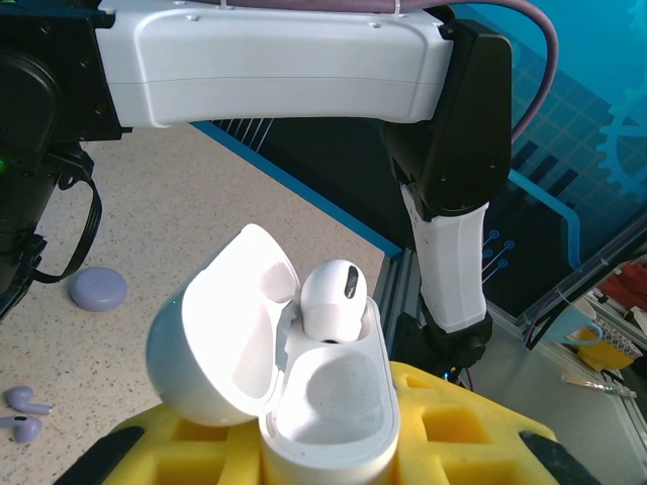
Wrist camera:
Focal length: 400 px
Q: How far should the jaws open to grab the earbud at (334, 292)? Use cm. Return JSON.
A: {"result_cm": 1.5}
